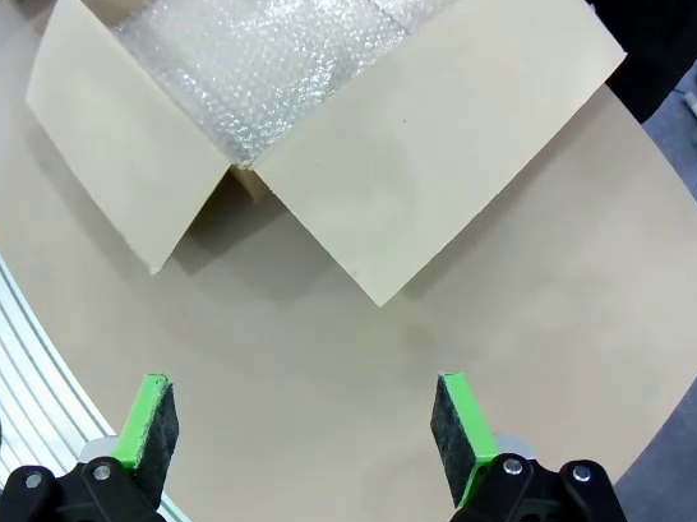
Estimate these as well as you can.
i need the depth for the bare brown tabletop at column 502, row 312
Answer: About 0.382 m.
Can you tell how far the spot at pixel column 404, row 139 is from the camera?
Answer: About 0.302 m from the camera.
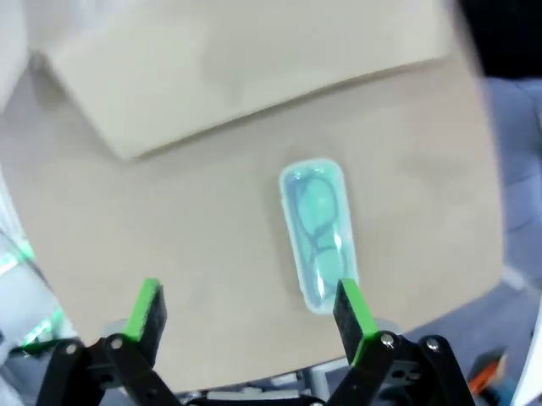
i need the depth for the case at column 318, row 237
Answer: About 0.302 m.
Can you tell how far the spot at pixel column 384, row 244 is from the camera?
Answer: About 0.320 m from the camera.
